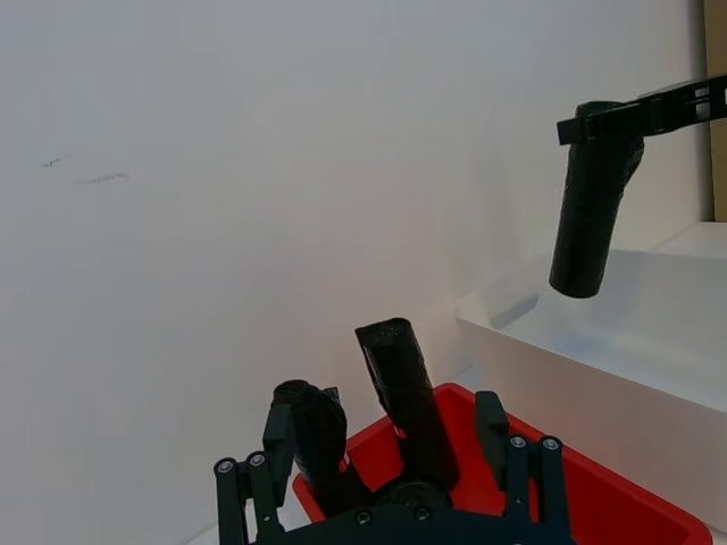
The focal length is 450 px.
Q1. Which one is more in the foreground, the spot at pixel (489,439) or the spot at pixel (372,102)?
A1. the spot at pixel (489,439)

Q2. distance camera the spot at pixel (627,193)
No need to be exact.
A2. approx. 695 mm

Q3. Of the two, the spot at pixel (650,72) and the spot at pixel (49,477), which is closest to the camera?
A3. the spot at pixel (49,477)

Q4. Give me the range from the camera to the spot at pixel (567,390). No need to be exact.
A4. approx. 364 mm

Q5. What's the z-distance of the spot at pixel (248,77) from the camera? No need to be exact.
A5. approx. 416 mm

